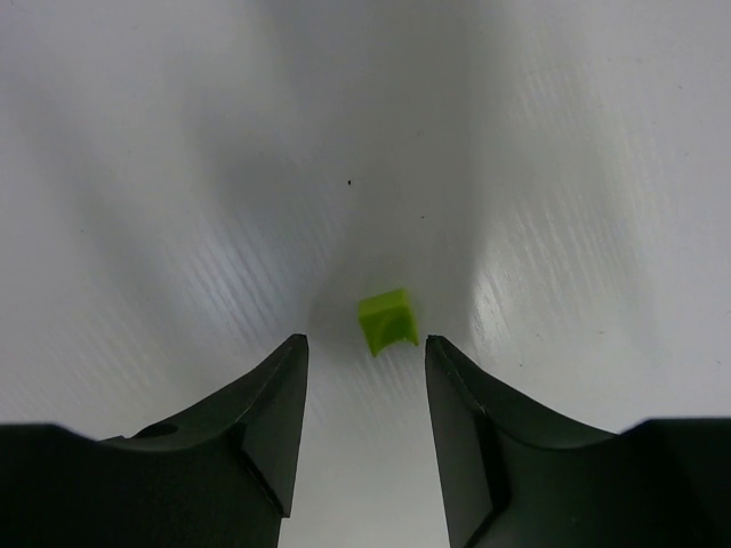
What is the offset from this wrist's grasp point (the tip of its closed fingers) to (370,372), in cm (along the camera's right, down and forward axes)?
(0.2, 1.2, 1.4)

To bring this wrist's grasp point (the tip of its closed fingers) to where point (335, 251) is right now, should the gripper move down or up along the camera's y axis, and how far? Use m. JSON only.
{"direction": "up", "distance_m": 0.031}

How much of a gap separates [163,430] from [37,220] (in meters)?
0.12

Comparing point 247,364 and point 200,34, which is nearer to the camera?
point 200,34

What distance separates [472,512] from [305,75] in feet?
0.39

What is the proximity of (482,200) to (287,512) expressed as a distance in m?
0.10

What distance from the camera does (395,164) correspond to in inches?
5.35

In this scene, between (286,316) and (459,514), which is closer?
(459,514)

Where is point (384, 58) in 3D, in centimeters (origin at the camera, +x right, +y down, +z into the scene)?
(0.3, -6.2, 12.6)

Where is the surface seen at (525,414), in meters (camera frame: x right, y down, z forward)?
(0.028, 0.025, 0.082)

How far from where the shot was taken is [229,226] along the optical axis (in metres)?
0.14

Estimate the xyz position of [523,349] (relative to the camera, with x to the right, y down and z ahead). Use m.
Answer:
(0.052, 0.025, 0.157)

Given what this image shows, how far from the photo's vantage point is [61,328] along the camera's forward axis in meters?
0.16

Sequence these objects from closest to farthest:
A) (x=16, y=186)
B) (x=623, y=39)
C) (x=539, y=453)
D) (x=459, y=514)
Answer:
1. (x=539, y=453)
2. (x=459, y=514)
3. (x=623, y=39)
4. (x=16, y=186)

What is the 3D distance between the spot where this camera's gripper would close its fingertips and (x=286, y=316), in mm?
30

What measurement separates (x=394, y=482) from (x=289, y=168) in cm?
12.8

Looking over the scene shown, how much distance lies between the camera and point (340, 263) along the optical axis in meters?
0.15

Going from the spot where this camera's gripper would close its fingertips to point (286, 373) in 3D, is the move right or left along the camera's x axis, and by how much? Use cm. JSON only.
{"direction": "left", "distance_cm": 1.9}

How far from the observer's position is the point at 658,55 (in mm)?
123

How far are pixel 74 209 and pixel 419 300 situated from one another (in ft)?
0.38

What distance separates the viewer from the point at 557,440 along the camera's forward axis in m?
0.07

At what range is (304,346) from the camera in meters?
0.14

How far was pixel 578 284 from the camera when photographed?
0.484 feet

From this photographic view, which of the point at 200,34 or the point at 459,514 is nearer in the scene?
the point at 459,514

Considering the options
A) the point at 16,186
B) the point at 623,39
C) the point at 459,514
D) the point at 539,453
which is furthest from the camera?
the point at 16,186

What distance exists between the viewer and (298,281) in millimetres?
151

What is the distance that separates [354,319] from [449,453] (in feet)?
0.20
